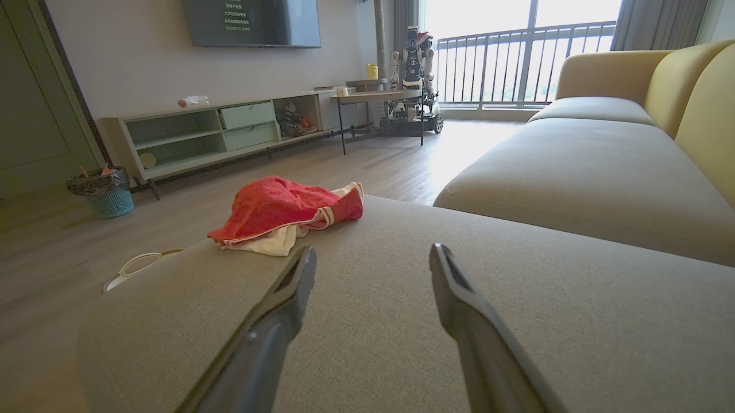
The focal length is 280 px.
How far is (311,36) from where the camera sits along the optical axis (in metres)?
2.619

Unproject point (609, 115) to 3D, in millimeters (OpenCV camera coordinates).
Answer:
(1113, -420, 1280)

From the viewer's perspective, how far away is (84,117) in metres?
1.631

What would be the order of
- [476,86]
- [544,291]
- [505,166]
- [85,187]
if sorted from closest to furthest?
[544,291]
[505,166]
[85,187]
[476,86]

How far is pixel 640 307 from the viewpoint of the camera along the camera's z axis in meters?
0.242

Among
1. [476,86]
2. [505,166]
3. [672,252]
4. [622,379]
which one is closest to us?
[622,379]

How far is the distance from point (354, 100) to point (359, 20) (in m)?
1.419

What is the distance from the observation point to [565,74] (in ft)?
7.098

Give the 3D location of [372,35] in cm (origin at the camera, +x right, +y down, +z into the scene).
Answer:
(6.6, -198.5, 329.3)

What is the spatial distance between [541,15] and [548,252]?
11.702 ft

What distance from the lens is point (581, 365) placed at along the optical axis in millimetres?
201

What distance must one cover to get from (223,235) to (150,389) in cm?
21.2

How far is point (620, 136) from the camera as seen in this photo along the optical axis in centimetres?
89.3

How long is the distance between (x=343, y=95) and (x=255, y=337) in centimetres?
241.8

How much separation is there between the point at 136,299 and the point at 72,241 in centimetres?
157.5

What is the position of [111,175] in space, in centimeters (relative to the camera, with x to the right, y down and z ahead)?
(-139.3, -16.9, 151.0)

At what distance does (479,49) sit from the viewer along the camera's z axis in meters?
3.283

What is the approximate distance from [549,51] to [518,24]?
0.438 meters

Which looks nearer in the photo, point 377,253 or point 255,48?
point 377,253

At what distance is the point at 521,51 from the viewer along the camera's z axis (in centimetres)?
303.9

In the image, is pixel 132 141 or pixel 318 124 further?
pixel 318 124

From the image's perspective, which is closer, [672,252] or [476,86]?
[672,252]

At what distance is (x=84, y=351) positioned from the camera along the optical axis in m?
0.291
